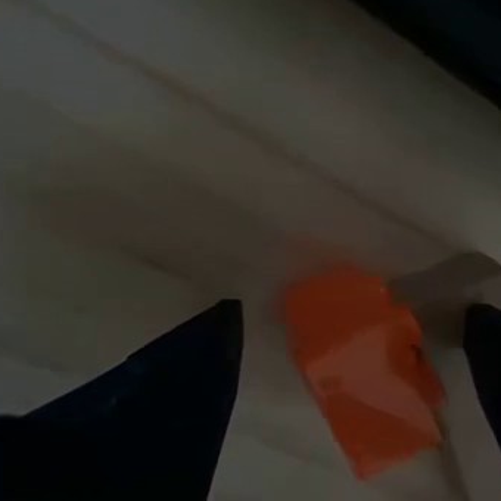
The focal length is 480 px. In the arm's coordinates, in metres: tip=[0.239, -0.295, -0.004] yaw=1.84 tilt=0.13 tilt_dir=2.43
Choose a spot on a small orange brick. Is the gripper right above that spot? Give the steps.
Small orange brick: pixel (363, 361)
Spot straight below the gripper: (359, 319)
Error right in the picture ≈ -0.004 m
Error up in the picture ≈ 0.001 m
Picture right, in the arm's axes = (cos(yaw), sin(yaw)) = (cos(1.84), sin(1.84)) = (-0.266, 0.964)
Picture up, in the arm's axes = (-sin(yaw), cos(yaw)) = (-0.964, -0.266)
Move = error right × picture right + error up × picture up = -0.004 × (-0.266, 0.964) + 0.001 × (-0.964, -0.266) = (0.000, -0.004) m
Goal = tip + move = (0.239, -0.295) + (0.000, -0.004) = (0.239, -0.299) m
Length of the move = √(0.000² + (-0.004)²) = 0.004 m
Lined up (within 0.02 m)? 0.004 < 0.02, so yes
